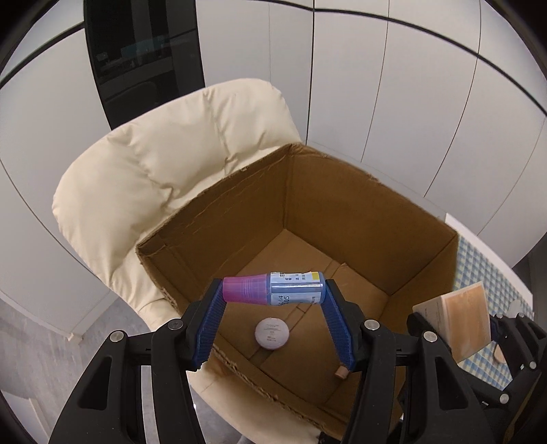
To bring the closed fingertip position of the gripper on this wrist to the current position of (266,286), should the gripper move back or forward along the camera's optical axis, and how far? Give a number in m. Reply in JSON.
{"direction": "back", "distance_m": 0.022}

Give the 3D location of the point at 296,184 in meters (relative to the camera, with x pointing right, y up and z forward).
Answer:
(0.041, 0.083, 0.360)

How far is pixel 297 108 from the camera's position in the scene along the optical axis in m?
1.094

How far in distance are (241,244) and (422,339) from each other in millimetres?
338

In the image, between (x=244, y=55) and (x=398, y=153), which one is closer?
(x=244, y=55)

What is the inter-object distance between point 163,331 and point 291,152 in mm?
308

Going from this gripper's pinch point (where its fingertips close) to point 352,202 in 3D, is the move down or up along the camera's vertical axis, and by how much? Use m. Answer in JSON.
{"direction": "up", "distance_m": 0.080}

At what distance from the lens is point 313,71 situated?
0.967 m

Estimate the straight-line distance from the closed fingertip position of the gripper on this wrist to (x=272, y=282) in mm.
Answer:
23

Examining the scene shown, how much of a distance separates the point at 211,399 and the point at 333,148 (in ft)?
4.617

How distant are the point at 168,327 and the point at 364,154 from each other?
4.380 feet

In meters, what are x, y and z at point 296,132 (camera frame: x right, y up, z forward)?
(0.053, 0.224, 0.433)

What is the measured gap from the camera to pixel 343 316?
0.261ft

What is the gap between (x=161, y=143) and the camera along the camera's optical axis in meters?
0.289

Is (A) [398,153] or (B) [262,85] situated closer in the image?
(B) [262,85]

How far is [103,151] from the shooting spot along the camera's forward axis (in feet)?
0.727

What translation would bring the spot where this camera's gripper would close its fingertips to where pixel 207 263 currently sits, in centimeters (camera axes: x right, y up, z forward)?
(-10.2, -1.4, 18.9)

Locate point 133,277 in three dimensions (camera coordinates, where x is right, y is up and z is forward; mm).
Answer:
(-207, -68, 258)

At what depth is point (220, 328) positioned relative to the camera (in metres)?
0.332

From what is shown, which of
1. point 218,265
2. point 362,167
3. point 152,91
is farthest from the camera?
point 362,167

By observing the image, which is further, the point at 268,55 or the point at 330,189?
the point at 268,55

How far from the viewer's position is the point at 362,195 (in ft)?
0.931

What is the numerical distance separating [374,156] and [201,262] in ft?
3.889

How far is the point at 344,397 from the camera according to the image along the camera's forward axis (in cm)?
23.1

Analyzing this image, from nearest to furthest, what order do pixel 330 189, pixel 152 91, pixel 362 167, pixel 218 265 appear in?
pixel 330 189
pixel 218 265
pixel 152 91
pixel 362 167

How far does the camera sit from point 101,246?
22.0 centimetres

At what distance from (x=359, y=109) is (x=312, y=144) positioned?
0.458 meters
